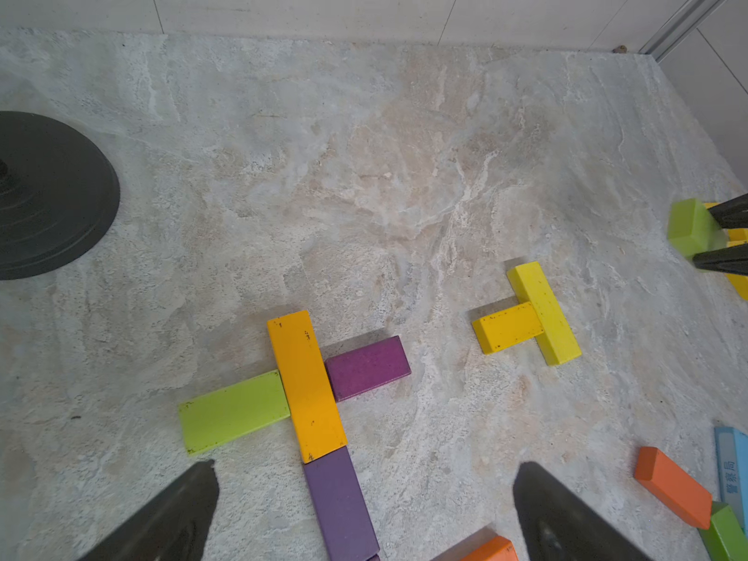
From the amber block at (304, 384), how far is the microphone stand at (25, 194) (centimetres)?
21.0 centimetres

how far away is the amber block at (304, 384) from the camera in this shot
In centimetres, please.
20.5 centimetres

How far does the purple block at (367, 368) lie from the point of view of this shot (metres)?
0.220 metres

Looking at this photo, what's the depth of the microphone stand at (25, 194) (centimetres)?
19.8 centimetres

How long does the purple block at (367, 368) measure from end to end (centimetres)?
5.8 centimetres

